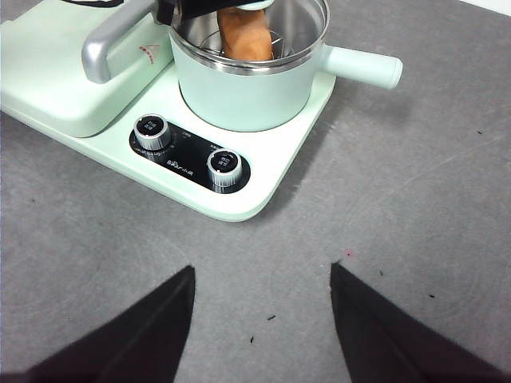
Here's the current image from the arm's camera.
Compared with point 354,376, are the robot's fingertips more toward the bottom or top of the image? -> Top.
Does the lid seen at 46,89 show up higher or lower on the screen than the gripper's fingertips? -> Higher.
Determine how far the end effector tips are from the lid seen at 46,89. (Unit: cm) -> 34.3 cm.
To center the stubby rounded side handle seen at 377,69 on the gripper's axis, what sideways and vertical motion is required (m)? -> 0.114 m right, 0.054 m up.
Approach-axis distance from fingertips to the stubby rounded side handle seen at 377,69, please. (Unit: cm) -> 27.3 cm.
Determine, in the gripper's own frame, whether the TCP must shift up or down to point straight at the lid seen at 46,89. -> Up.
